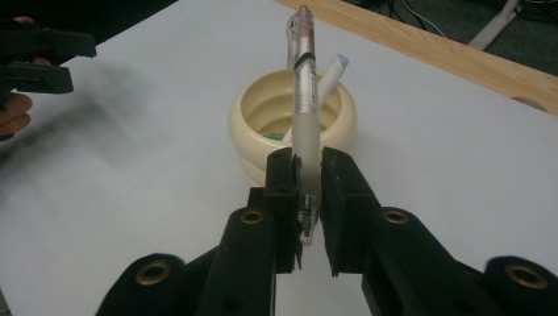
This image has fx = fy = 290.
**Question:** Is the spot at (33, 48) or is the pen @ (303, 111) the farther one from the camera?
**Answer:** spot at (33, 48)

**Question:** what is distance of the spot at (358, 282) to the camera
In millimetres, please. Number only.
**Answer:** 237

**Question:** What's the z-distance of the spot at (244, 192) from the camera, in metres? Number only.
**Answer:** 0.292

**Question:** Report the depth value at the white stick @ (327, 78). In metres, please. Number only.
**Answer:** 0.216

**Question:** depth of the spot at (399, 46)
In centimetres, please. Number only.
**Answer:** 43.2

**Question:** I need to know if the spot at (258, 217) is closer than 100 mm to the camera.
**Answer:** Yep

